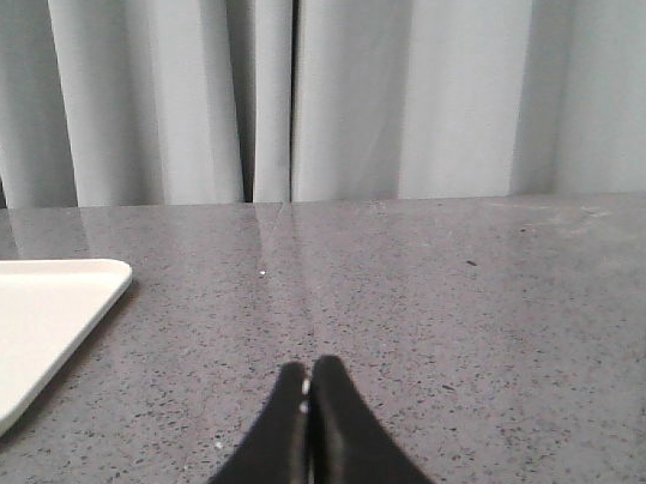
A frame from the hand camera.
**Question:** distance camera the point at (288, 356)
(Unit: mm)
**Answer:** Estimated at 337mm.

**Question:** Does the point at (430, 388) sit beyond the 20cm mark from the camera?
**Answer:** Yes.

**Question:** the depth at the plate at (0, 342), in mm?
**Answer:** 359mm or so.

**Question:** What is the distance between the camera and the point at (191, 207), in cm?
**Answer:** It's 63.6cm away.

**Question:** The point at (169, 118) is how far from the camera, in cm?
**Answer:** I'd estimate 62.9cm.

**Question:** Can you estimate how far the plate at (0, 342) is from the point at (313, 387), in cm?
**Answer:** Looks like 32.7cm.

